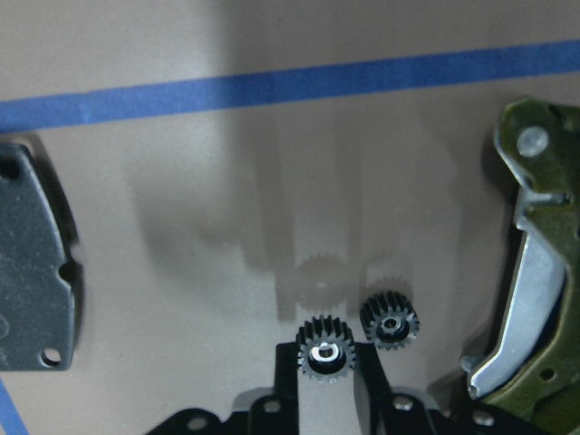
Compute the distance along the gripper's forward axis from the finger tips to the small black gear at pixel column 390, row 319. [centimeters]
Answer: 0.8cm
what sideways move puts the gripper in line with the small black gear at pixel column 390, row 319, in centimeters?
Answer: right: 2.6cm
